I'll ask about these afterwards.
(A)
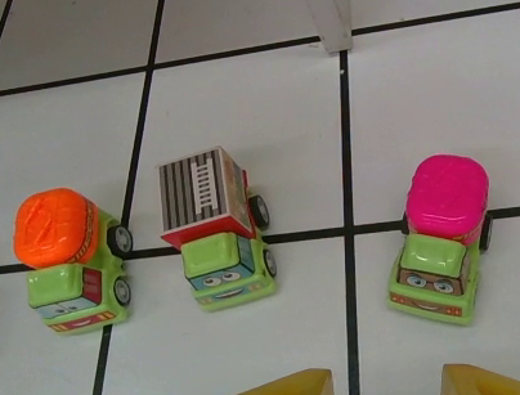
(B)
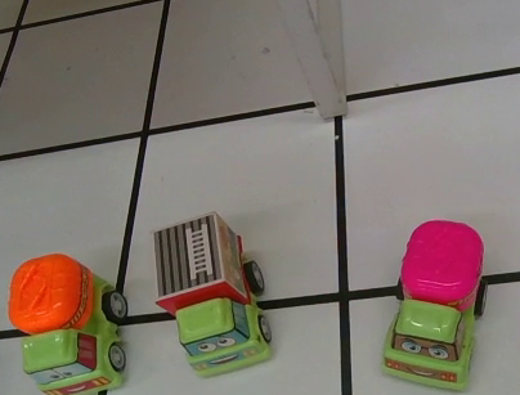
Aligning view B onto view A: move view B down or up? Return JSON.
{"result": "up"}
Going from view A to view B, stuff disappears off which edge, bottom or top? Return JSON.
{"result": "bottom"}
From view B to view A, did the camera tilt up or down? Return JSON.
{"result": "down"}
